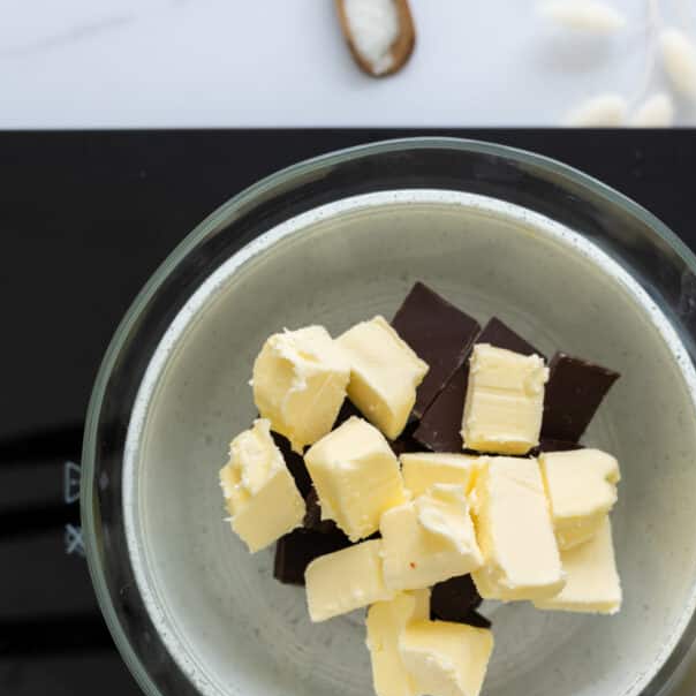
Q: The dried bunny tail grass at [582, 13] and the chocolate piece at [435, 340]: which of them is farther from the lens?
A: The dried bunny tail grass.
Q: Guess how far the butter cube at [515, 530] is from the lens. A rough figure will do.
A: 20 inches.
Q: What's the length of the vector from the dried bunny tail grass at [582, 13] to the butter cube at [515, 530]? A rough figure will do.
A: 9 inches.
